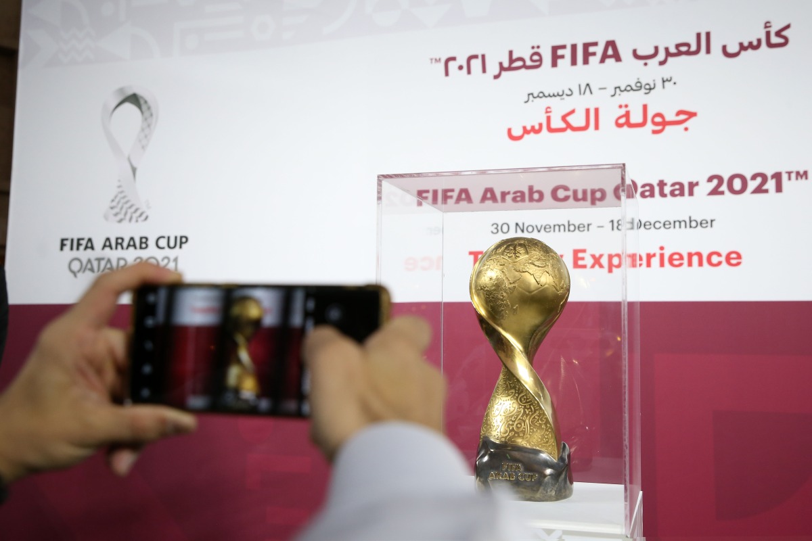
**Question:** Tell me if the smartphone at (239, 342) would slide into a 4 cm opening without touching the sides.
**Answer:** no

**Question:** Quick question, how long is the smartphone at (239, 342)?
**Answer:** 166 mm

